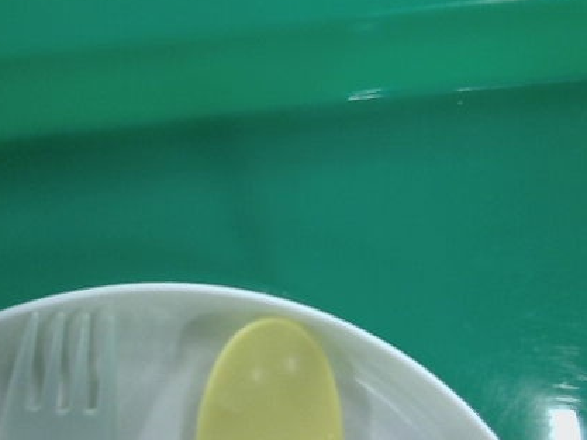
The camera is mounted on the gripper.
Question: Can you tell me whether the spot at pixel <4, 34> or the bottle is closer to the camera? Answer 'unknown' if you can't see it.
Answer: unknown

Question: Along the viewing direction, how far away is the spot at pixel <61, 103>?
Answer: approximately 0.150m

Question: So how far away from us is the green tray at <368, 193> in this picture? Answer 'unknown' if you can't see it.
Answer: approximately 0.164m

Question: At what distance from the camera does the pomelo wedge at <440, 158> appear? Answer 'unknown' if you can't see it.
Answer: unknown

